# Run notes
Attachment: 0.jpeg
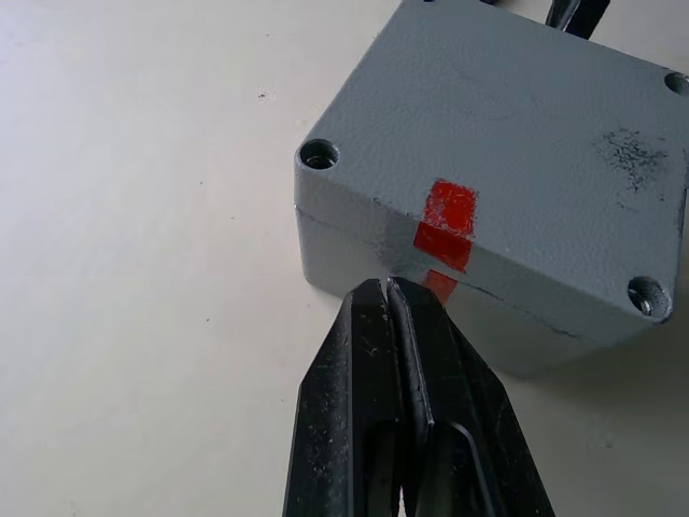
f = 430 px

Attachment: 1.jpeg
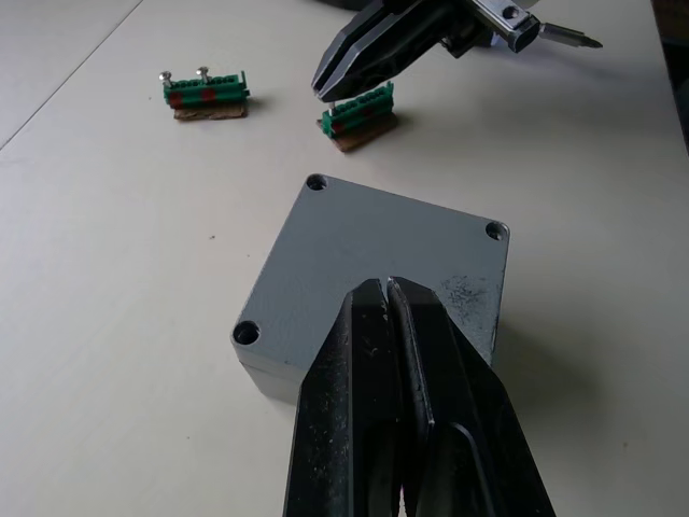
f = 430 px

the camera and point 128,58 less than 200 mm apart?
No.
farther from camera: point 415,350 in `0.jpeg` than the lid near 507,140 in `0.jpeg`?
No.
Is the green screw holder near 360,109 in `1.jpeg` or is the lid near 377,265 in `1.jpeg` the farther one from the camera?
The green screw holder.
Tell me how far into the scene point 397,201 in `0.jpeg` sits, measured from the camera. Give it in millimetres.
Approx. 81 mm.
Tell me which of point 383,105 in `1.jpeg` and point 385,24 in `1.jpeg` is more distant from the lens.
Point 383,105 in `1.jpeg`.
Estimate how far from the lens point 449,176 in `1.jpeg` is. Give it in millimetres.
Approx. 239 mm.
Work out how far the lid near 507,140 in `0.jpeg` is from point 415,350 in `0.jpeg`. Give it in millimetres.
Approx. 51 mm.
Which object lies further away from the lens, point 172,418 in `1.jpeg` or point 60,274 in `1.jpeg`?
Point 60,274 in `1.jpeg`.
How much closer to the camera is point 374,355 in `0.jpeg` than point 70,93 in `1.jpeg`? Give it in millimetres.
196 mm.
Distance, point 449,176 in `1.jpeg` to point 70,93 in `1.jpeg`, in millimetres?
Approx. 242 mm.
